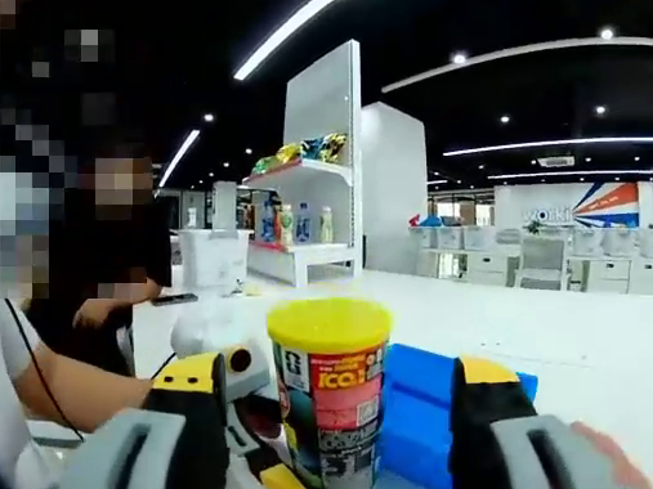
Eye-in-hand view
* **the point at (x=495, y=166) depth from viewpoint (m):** 5.21
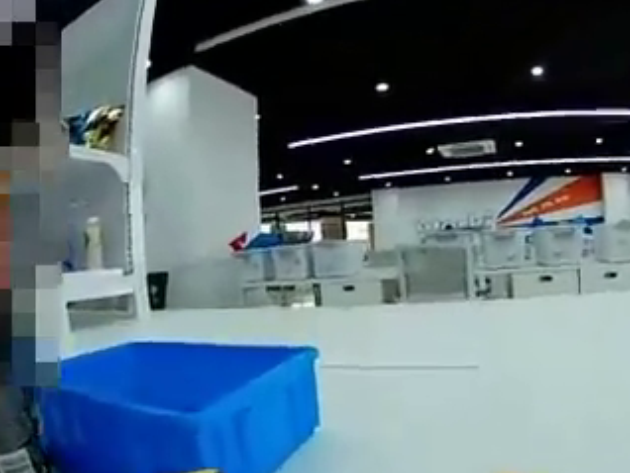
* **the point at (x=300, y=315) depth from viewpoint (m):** 1.06
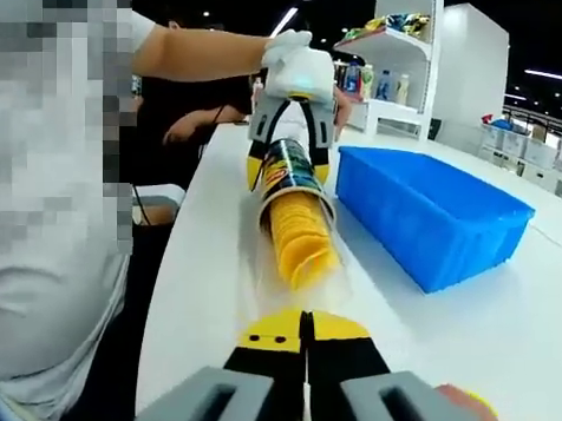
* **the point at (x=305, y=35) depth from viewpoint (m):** 0.21
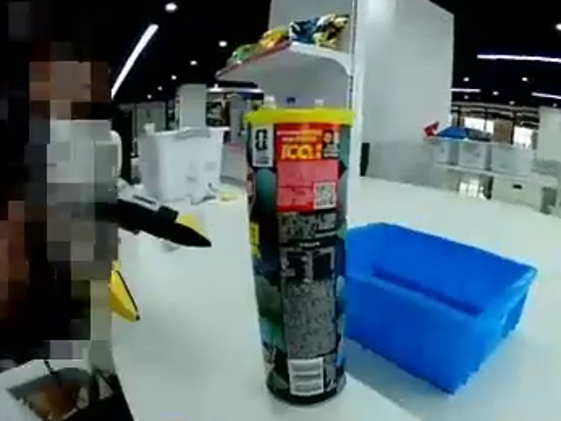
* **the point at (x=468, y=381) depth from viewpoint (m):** 0.23
